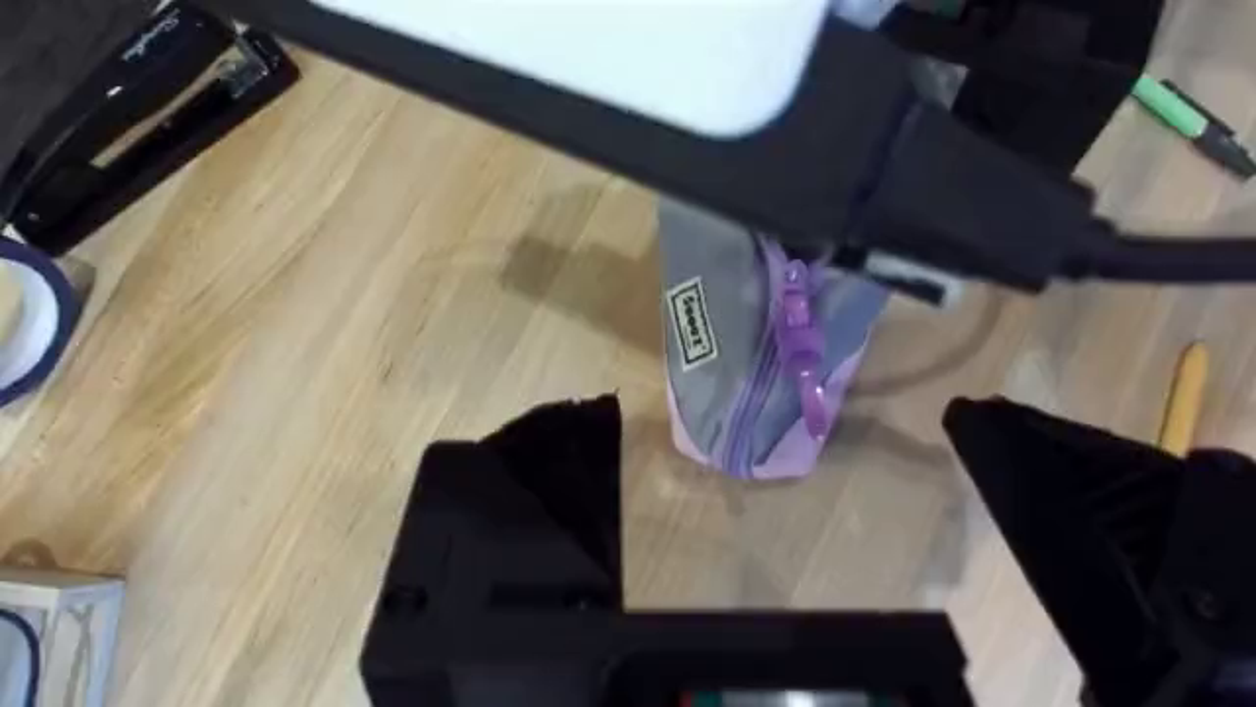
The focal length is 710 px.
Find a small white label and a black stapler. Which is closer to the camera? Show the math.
Small white label: at (687, 297), depth ≈ 33.0 cm
Black stapler: at (193, 75), depth ≈ 39.2 cm
Comparison: 33.0 < 39.2
Answer: small white label
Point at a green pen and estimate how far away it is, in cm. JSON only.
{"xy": [1213, 138], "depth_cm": 35.7}
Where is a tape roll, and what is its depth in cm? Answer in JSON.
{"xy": [32, 346], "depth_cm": 40.2}
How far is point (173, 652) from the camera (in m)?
0.371
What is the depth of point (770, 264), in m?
0.284
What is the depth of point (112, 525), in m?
0.389
